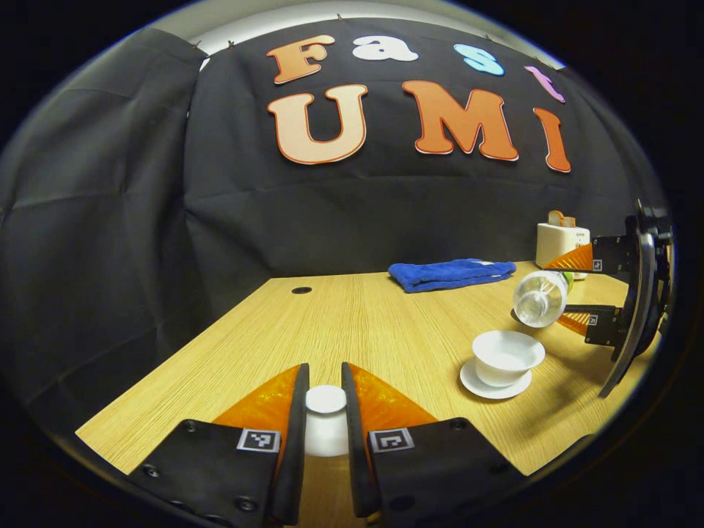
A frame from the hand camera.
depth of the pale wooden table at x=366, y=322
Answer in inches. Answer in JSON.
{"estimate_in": 16.3}

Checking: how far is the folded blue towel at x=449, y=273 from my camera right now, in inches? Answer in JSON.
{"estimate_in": 21.6}

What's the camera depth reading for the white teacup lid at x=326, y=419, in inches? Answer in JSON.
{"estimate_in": 3.4}

